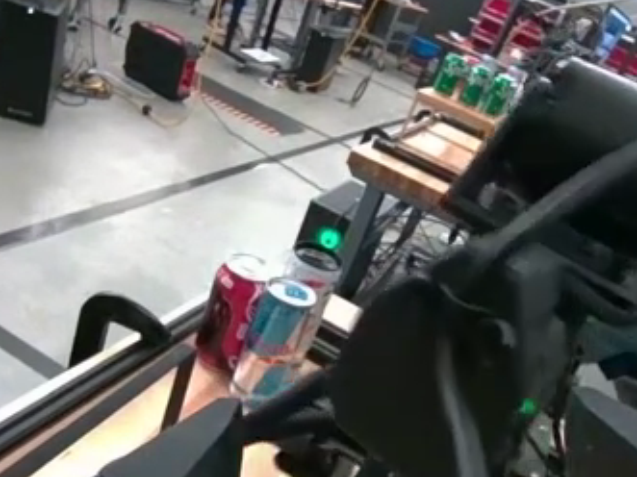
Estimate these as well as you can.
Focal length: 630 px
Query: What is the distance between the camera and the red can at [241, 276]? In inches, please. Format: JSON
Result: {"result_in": 24.9}
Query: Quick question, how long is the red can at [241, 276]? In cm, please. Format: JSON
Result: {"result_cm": 13.1}
